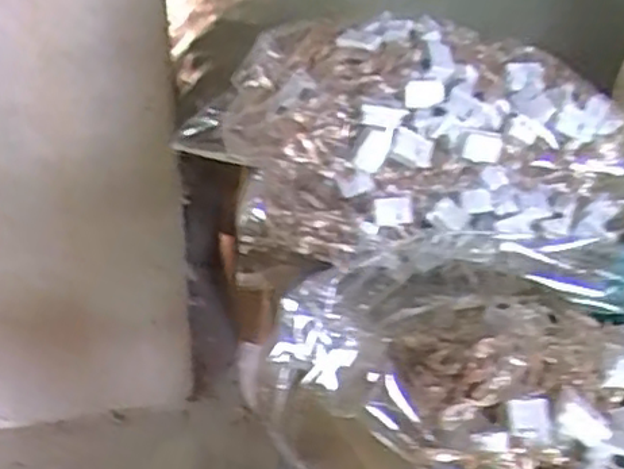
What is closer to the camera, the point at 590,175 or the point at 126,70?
the point at 590,175

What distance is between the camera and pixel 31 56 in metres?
0.959

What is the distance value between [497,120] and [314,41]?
12.7cm

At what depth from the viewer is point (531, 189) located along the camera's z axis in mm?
531

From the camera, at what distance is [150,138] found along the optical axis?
103.2 centimetres

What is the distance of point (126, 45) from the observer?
960 mm

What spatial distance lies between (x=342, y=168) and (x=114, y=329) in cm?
82.1

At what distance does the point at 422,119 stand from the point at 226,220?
98.4cm

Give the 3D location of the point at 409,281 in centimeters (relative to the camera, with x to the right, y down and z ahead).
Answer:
(6.7, 3.2, 55.0)

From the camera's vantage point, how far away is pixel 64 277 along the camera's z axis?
1.168m

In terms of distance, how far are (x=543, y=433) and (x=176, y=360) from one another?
0.946 m

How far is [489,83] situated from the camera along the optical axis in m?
0.484

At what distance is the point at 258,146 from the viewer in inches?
20.42

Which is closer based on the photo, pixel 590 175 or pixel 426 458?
pixel 426 458

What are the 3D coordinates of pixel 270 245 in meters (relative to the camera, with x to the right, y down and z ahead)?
(-0.030, 0.008, 0.580)

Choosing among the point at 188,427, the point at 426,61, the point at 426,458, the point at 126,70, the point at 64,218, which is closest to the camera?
the point at 426,458

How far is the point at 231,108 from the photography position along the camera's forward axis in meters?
0.553

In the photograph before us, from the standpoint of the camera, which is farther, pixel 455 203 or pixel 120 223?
pixel 120 223

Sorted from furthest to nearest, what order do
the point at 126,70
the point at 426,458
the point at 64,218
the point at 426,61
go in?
the point at 64,218 → the point at 126,70 → the point at 426,61 → the point at 426,458

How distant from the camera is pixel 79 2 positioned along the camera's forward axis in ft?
3.050

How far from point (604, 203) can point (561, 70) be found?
9.8cm

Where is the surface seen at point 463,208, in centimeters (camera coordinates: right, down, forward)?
(10.3, -1.7, 54.2)

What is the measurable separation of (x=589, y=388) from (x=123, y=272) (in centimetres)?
86.2
